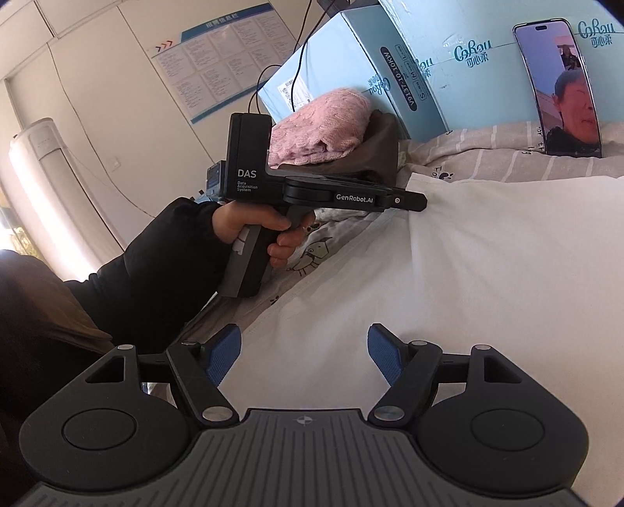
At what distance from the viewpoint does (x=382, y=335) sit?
0.375 ft

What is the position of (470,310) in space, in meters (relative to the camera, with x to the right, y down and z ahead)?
(0.098, 0.030, 0.148)

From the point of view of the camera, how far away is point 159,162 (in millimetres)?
1776

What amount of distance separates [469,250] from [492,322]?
0.069 m

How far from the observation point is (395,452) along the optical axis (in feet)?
0.145

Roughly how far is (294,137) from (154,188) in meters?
1.751

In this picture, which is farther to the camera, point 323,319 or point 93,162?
point 93,162

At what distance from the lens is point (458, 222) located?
21.8cm

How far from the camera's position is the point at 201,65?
173.5 cm

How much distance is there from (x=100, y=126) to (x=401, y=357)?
2.241m

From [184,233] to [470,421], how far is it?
285mm

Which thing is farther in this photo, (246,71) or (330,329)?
(246,71)

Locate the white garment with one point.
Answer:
(488, 273)

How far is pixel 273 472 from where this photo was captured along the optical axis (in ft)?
0.129

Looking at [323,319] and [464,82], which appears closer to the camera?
[323,319]

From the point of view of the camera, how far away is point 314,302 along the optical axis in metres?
0.236

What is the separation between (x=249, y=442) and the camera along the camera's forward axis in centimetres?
4.7

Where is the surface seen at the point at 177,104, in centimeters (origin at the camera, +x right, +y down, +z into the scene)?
(-89.1, -110.9, 173.8)
